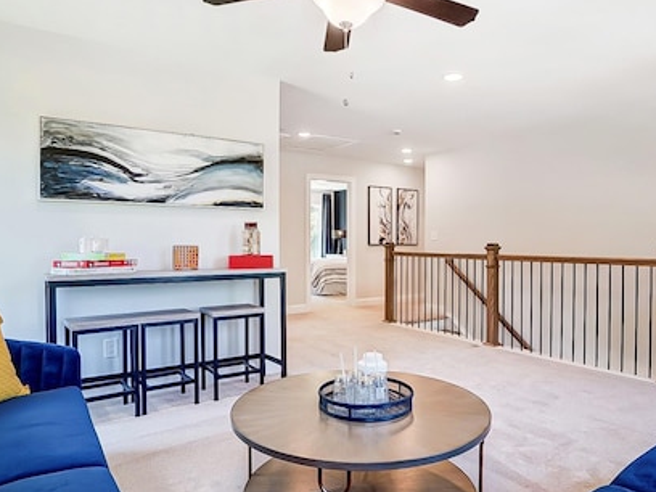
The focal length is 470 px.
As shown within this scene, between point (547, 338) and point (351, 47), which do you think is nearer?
point (351, 47)

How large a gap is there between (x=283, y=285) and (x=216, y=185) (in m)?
0.96

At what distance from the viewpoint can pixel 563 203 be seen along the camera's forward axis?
5.64 metres

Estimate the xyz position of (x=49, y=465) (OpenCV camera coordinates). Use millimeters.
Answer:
(-845, 668, 1492)

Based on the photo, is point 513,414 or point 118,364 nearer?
point 513,414

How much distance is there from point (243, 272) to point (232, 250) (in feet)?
1.61

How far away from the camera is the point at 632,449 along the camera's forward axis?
241 centimetres

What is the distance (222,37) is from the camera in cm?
321

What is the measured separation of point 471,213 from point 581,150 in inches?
67.8

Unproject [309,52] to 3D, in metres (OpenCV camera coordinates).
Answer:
(-0.13, -1.40, 3.44)

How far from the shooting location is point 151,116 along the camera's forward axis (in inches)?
142

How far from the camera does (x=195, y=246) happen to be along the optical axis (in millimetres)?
3743

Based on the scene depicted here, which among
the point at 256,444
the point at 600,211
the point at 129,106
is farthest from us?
the point at 600,211

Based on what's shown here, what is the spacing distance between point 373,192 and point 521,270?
297 centimetres

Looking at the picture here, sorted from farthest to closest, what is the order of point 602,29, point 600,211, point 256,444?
point 600,211, point 602,29, point 256,444

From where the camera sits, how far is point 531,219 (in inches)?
237

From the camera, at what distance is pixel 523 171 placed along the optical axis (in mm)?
6064

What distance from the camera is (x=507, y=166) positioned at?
20.5 ft

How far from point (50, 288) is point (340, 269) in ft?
20.1

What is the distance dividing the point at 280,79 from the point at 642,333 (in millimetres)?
4647

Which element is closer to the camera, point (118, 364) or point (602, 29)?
point (602, 29)

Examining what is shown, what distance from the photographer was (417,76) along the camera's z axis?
12.7ft

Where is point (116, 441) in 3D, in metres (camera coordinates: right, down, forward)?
(-1.16, 1.08, 2.68)
